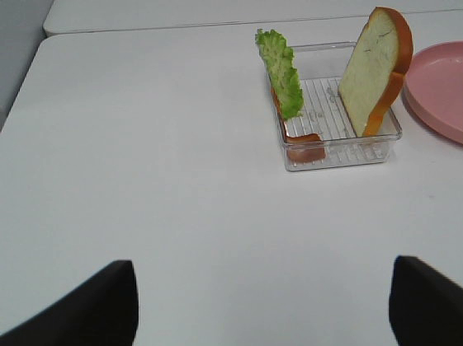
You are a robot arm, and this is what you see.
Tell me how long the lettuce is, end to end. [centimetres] Estimated 11.0 centimeters.
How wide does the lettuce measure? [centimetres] Somewhere near 3.2 centimeters.
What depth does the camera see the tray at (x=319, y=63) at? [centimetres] I'd estimate 57.5 centimeters.
